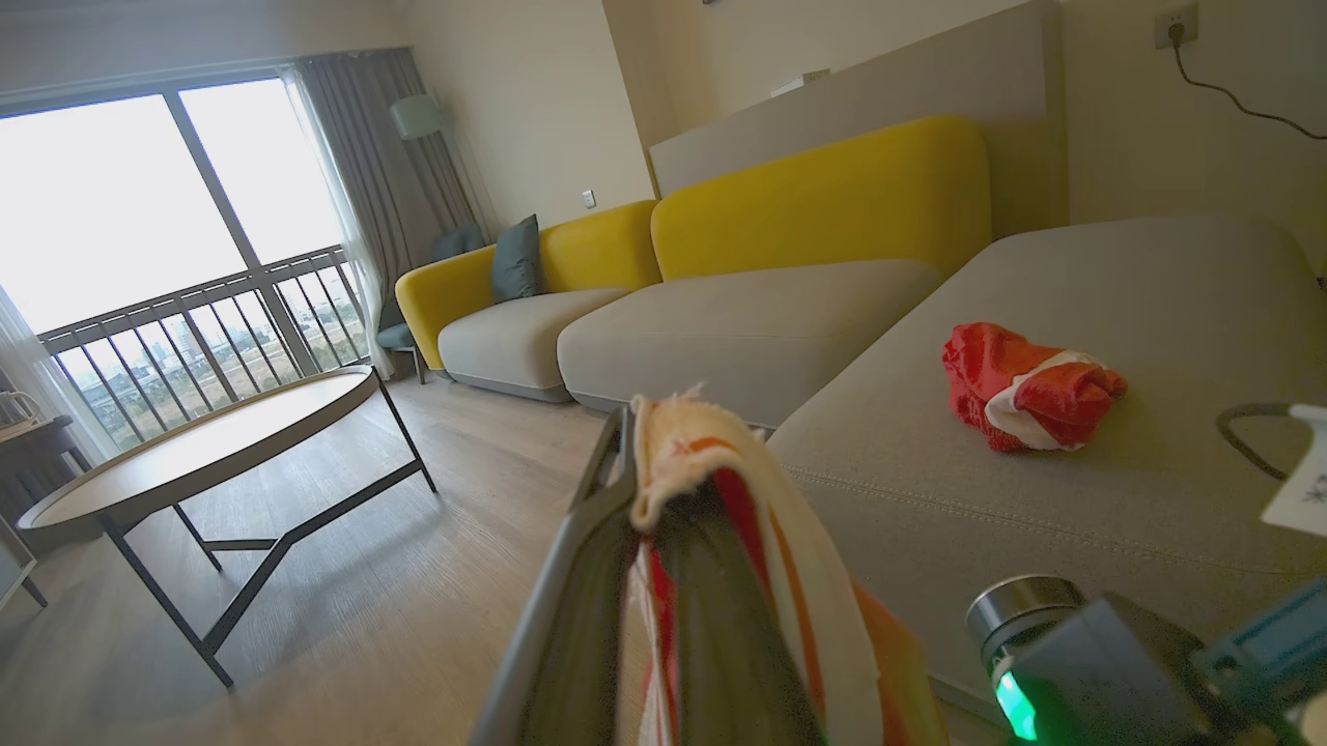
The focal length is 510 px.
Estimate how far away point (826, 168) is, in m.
1.367
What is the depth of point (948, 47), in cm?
130.4
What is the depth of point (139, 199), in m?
2.472
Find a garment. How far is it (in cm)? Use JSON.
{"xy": [1034, 392], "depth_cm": 40.6}
